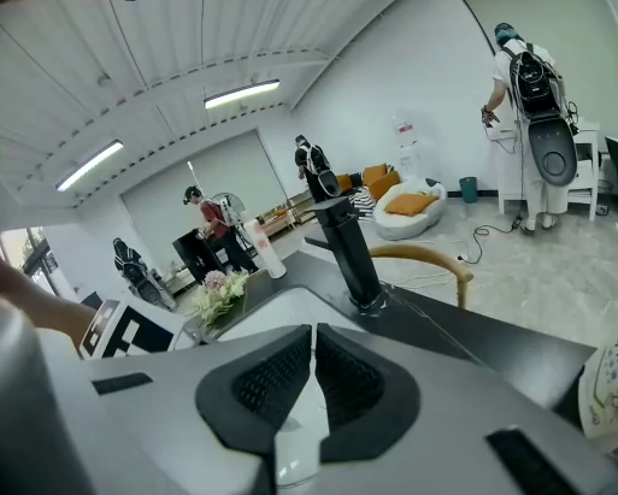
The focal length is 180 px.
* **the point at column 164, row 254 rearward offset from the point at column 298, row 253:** 2907 mm
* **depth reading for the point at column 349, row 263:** 261 mm
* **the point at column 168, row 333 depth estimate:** 137 mm
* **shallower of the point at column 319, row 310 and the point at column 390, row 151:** the point at column 319, row 310
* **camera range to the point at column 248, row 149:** 3887 mm
